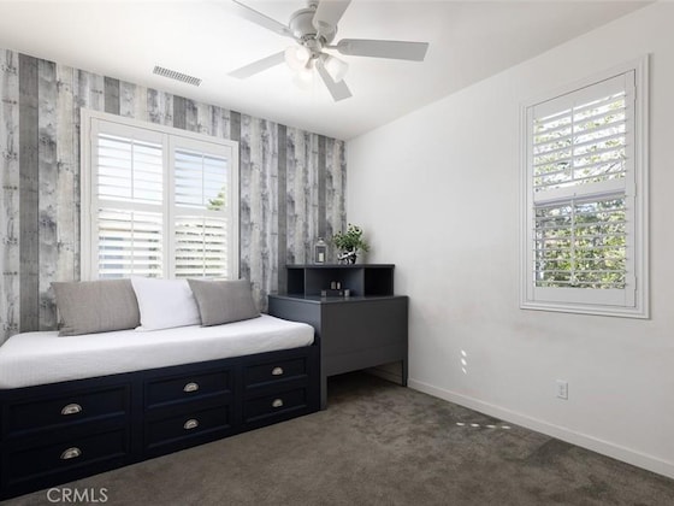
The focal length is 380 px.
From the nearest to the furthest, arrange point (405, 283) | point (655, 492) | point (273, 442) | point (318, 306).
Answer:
point (655, 492) < point (273, 442) < point (318, 306) < point (405, 283)

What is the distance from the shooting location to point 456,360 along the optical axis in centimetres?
317

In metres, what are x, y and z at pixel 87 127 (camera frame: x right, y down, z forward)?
(-1.85, -0.93, 2.82)

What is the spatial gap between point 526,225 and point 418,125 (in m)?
1.43

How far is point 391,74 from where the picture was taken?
286cm

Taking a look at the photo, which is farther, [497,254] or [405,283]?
[405,283]

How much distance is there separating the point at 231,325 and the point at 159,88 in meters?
2.01

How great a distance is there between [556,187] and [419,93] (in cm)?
136

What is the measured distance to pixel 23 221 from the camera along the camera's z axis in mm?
2598

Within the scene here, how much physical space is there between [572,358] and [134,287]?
10.1 feet

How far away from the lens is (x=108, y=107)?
9.59 feet

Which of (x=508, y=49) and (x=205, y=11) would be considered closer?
(x=205, y=11)

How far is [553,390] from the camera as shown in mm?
2539

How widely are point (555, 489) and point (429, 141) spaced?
268 cm

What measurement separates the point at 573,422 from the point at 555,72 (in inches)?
90.2

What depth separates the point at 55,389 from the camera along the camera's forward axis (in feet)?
6.52

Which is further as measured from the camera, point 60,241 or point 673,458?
point 60,241

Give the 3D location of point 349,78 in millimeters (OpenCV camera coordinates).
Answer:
(98, -1348, 2953)

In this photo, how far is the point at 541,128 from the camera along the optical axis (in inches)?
104

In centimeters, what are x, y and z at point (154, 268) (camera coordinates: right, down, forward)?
(-148, 12, 310)

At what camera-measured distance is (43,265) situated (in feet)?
8.73

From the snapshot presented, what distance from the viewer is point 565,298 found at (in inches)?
97.6

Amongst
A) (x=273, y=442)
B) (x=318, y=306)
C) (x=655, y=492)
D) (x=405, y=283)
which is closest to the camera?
(x=655, y=492)
